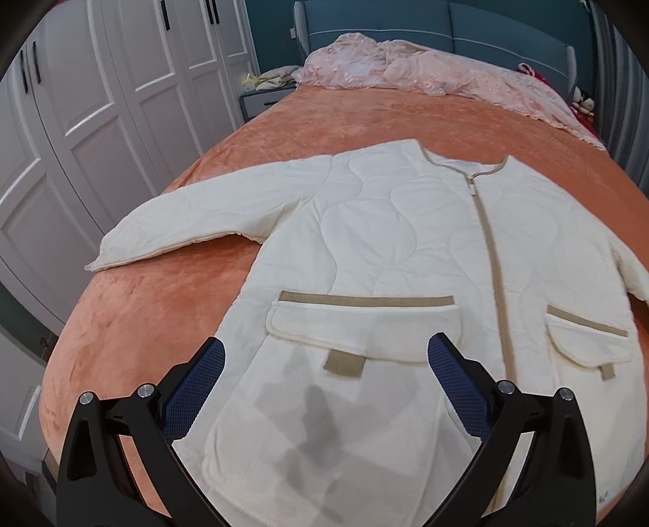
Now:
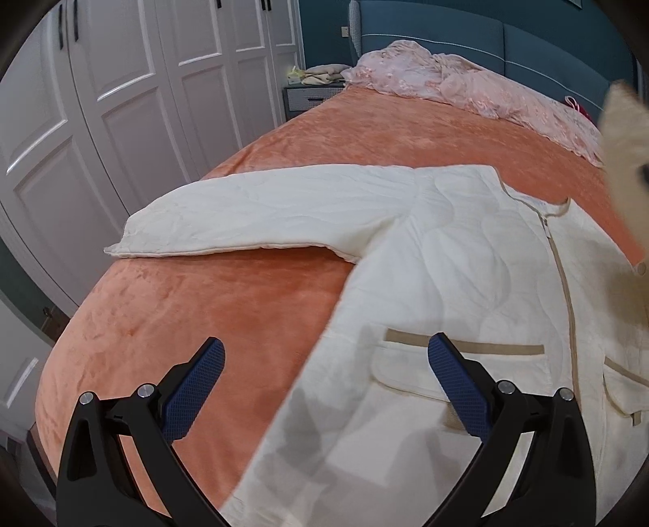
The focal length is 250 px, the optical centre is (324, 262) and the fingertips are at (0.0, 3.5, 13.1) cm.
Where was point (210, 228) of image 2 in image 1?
[161, 235]
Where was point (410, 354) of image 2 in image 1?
[300, 310]
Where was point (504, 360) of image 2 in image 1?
[402, 312]
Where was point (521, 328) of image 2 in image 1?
[424, 281]
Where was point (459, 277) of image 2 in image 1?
[357, 242]
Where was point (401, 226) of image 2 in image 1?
[304, 206]
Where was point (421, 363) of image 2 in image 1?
[309, 317]
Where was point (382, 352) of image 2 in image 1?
[275, 310]
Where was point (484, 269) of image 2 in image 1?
[386, 232]
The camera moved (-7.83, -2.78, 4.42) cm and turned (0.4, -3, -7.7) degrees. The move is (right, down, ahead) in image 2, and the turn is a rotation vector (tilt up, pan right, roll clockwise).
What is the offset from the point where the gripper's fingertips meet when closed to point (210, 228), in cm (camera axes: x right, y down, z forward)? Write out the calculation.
In image 1: (161, 235)
Lens distortion: too large to triangulate
Estimated depth: about 27.2 cm
Right of the camera: about -13.4 cm
Down from the camera: about -4.0 cm
Offset = (right, down, depth) - fingertips = (-13.4, -4.0, 27.2) - (0.0, 3.5, 13.1) = (-13.4, -7.5, 14.1) cm
Would the fingertips close on that exact spot? no
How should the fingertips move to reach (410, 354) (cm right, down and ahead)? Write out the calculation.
In image 1: (300, 310)
Lens distortion: too large to triangulate
Estimated depth: about 16.7 cm
Right of the camera: about 6.4 cm
Down from the camera: about 6.7 cm
Offset = (right, down, depth) - fingertips = (6.4, 6.7, 16.7) - (0.0, 3.5, 13.1) = (6.4, 3.2, 3.6) cm
Would the fingertips close on that exact spot? no
